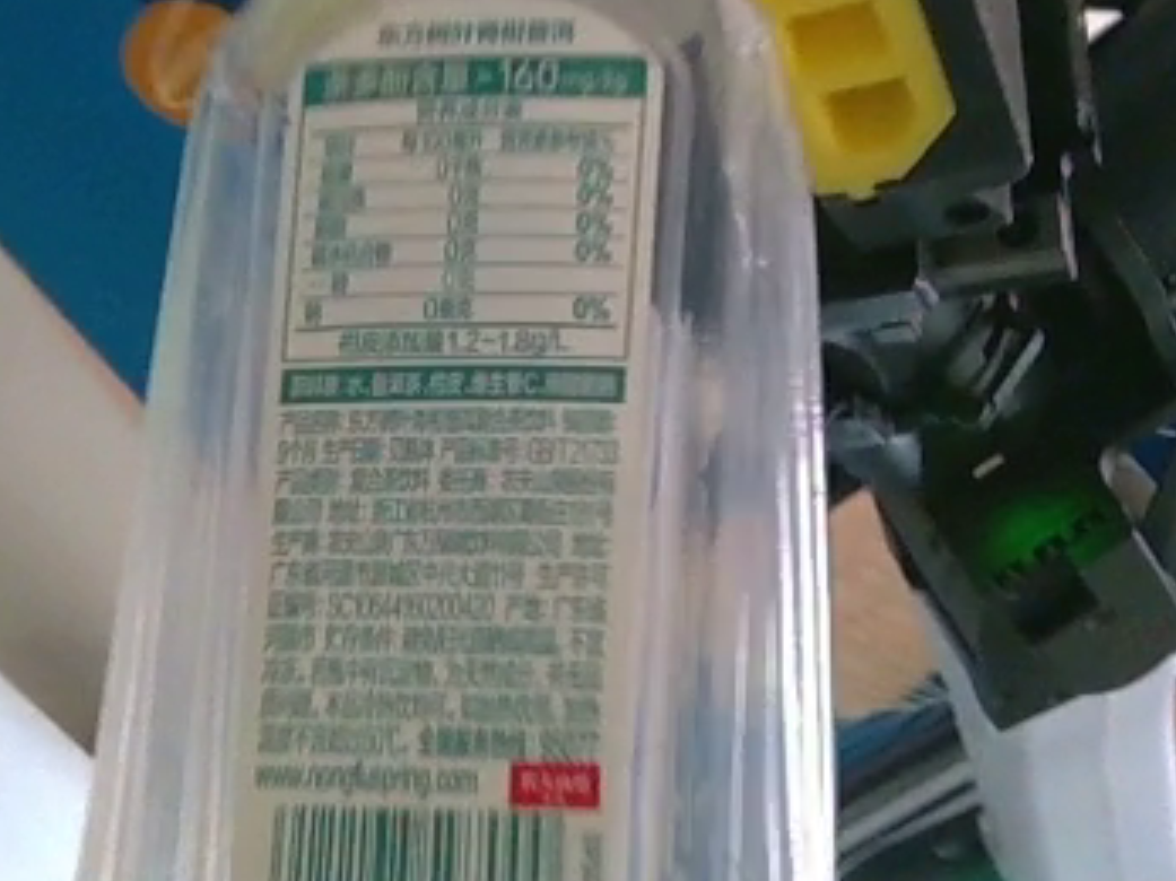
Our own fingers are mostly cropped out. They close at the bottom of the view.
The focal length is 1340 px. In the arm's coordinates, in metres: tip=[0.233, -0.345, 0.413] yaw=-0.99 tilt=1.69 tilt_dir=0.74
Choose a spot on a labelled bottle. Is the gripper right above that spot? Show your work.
Labelled bottle: at (472, 486)
Going straight down, the gripper lands at: (596, 876)
Gap right in the image ≈ -0.026 m
Gap up in the image ≈ 0.012 m
Image right, in the arm's axes = (cos(yaw), sin(yaw)) = (cos(-0.99), sin(-0.99)) = (0.549, -0.836)
Image up, in the arm's axes = (-sin(yaw), cos(yaw)) = (0.836, 0.549)
Move = gap right * image right + gap up * image up = -0.026 * (0.549, -0.836) + 0.012 * (0.836, 0.549) = (-0.004, 0.028) m
New position = tip + move = (0.233, -0.345) + (-0.004, 0.028) = (0.229, -0.317) m
Distance to move = sqrt((-0.004)^2 + 0.028^2) = 0.028 m
Lined up (within 0.02 m)? 0.028 >= 0.02, so no
